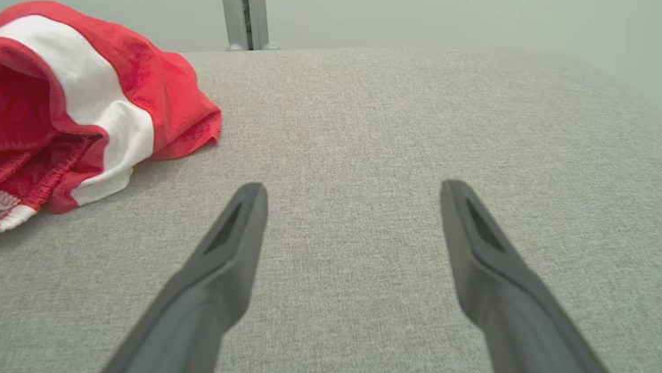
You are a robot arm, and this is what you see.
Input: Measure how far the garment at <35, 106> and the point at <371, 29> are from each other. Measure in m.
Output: 0.696 meters
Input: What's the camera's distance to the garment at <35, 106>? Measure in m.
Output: 0.246 meters
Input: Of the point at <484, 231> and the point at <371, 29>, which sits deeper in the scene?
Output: the point at <371, 29>
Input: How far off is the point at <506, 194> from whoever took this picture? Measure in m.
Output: 0.285 meters
